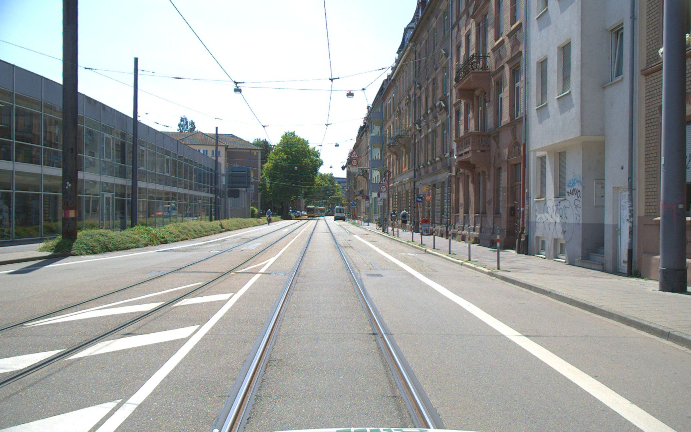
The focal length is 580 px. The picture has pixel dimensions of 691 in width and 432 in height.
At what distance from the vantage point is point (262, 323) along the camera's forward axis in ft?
26.3

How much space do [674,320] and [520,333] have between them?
7.62 ft

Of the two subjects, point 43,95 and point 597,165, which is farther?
point 43,95

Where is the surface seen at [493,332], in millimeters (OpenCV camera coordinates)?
(1883, 1506, 7675)

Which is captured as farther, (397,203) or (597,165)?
(397,203)

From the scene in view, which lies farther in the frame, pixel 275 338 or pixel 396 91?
pixel 396 91

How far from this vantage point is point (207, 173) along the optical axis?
206 ft

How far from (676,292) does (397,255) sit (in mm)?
11978

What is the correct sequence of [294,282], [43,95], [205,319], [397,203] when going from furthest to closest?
[397,203] > [43,95] > [294,282] > [205,319]

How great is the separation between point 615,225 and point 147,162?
33848mm

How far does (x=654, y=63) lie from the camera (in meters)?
13.3

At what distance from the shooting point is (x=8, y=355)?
5971 mm

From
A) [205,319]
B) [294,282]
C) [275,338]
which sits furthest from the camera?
[294,282]

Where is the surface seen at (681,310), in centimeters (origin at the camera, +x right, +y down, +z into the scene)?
(507, 143, 893)

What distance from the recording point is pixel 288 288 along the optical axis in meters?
11.7

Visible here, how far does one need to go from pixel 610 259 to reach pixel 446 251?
8.37 metres

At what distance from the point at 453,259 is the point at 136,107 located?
2558 cm

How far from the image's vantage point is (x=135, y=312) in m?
8.62

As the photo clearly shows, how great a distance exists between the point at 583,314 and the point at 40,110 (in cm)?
2722

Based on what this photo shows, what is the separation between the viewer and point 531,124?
63.0 ft

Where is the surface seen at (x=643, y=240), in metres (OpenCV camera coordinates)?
(6.87, 0.63, 13.67)

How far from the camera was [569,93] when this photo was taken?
16222 mm

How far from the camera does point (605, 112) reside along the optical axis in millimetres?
15467
